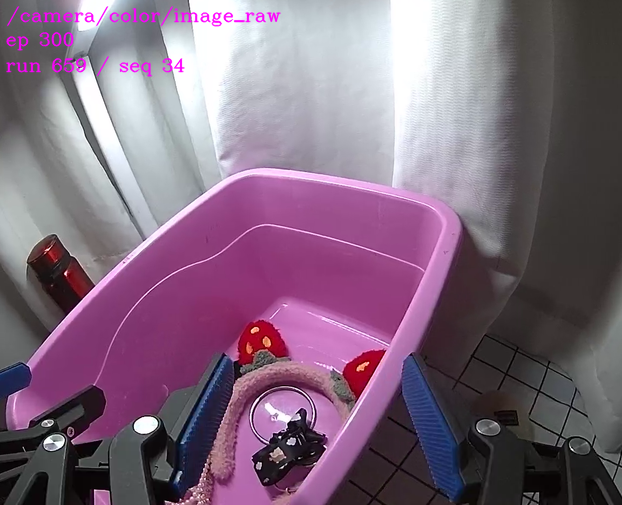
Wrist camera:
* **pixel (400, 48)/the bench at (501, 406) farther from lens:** The bench at (501, 406).
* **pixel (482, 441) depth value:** 63 mm.
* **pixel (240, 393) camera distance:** 329 mm.
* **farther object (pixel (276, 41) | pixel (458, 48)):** Pixel (276, 41).
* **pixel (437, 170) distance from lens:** 237 mm.
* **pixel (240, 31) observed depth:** 255 mm.
